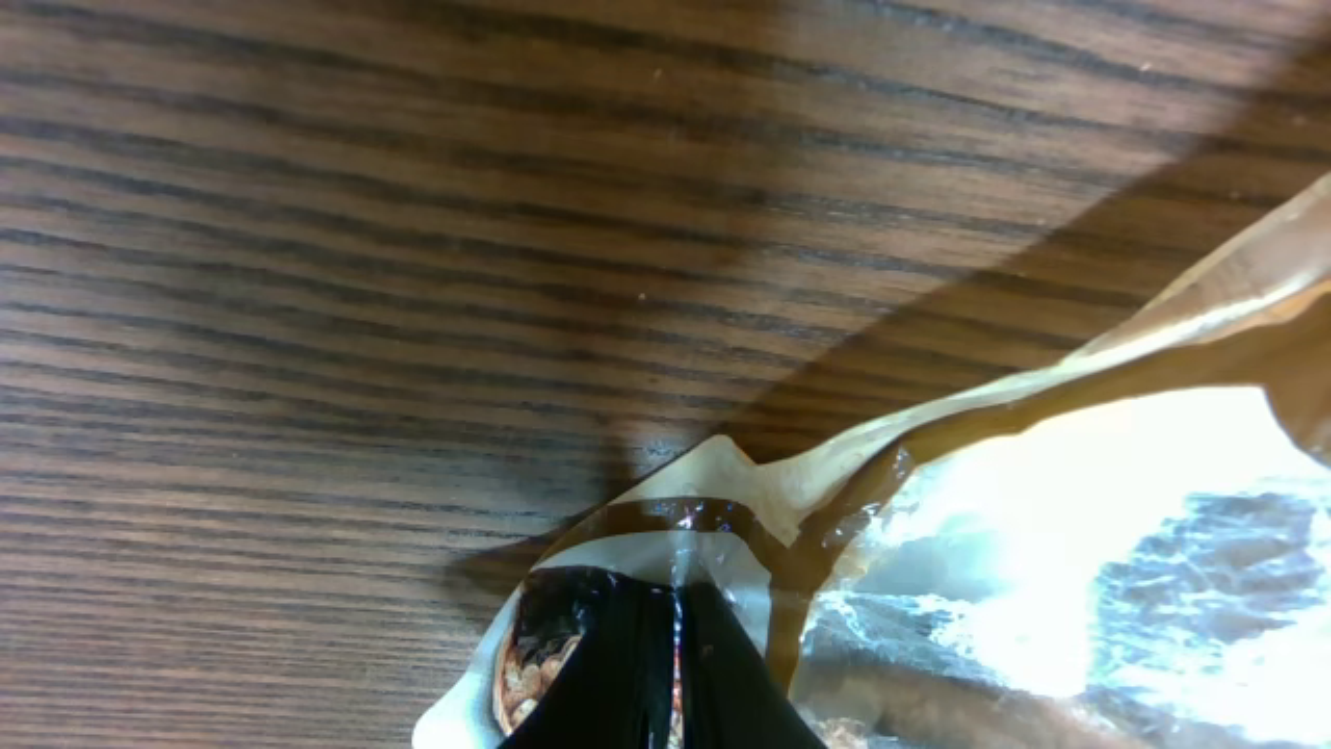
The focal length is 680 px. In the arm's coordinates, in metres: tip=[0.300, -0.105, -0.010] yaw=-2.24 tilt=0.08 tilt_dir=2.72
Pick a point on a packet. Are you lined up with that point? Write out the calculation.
Packet: pixel (1024, 573)
Where the gripper would land: (660, 615)
Gap right in the picture ≈ 0.050 m
Gap up in the picture ≈ 0.008 m
Picture right, in the arm's axes = (cos(yaw), sin(yaw)) = (cos(-2.24), sin(-2.24)) = (-0.620, -0.784)
Picture up, in the arm's axes = (-sin(yaw), cos(yaw)) = (0.784, -0.620)
Move = gap right × picture right + gap up × picture up = 0.050 × (-0.620, -0.784) + 0.008 × (0.784, -0.620) = (-0.025, -0.044) m
Goal = tip + move = (0.300, -0.105) + (-0.025, -0.044) = (0.275, -0.149) m
Distance to move = √((-0.025)² + (-0.044)²) = 0.051 m
Lined up (within 0.02 m)? 0.051 ≥ 0.02, so no
